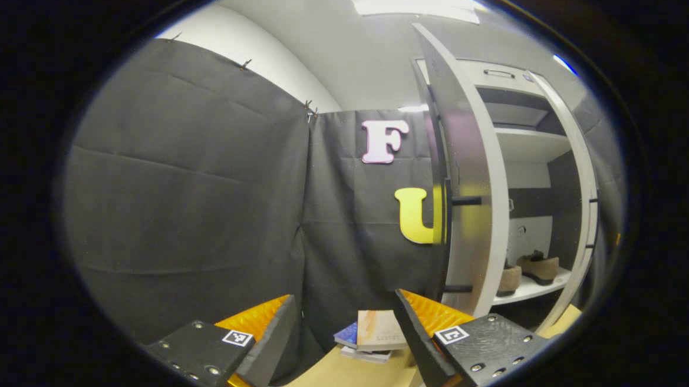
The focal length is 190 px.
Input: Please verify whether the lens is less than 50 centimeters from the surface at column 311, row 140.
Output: No
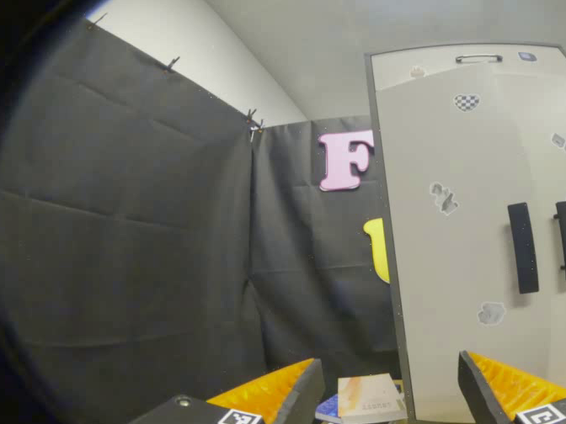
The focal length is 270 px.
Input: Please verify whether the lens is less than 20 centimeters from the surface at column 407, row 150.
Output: No
